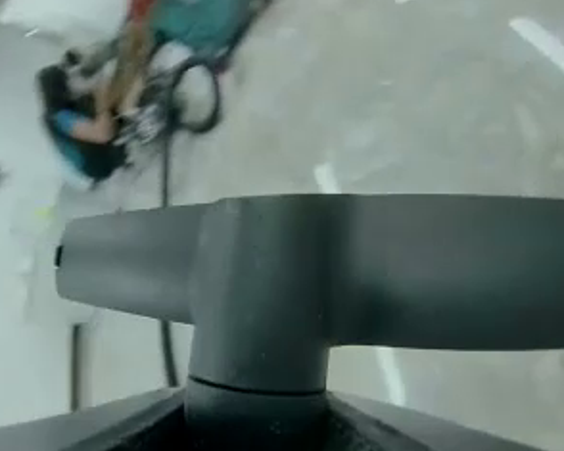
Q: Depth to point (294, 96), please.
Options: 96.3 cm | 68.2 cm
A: 68.2 cm
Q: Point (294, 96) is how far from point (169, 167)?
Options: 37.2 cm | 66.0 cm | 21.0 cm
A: 66.0 cm
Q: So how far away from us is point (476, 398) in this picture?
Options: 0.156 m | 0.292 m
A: 0.292 m
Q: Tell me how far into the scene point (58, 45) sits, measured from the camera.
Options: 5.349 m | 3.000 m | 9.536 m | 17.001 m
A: 3.000 m
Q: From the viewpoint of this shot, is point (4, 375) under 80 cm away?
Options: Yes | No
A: No
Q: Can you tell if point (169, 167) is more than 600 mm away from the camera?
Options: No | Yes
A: Yes
